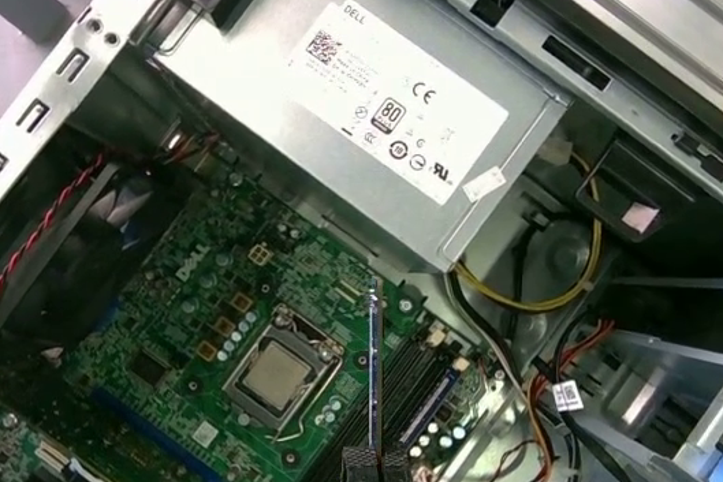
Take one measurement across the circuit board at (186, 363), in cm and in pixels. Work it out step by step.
Actual size ~ 17.7 cm
Endpoints: (101, 473), (300, 218)
Size in the image = sqrt((300 - 101)**2 + (473 - 218)**2) = 323 px
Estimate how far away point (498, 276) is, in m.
0.347
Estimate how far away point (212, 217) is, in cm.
33.4
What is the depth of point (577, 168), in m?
0.279
